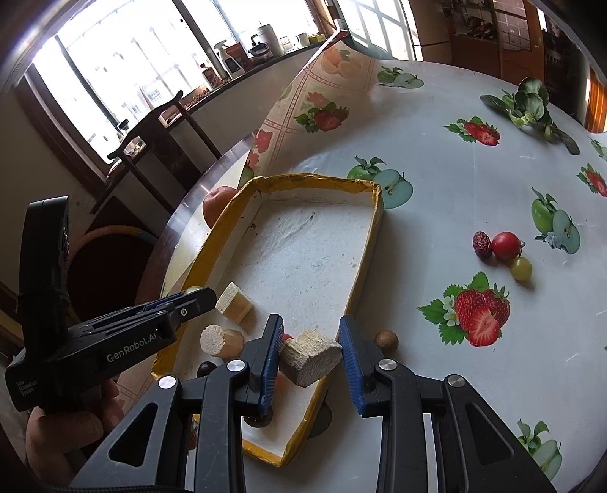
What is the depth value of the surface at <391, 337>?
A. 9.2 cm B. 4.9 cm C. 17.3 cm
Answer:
C
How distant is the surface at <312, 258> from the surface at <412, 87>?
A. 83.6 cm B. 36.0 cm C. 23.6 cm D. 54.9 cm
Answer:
B
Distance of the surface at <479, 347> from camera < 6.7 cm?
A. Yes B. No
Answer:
B
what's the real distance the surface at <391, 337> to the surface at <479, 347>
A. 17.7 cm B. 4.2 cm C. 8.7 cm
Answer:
C
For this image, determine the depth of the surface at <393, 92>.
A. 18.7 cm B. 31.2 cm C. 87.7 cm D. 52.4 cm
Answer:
B
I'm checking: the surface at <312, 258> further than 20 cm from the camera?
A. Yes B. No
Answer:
A
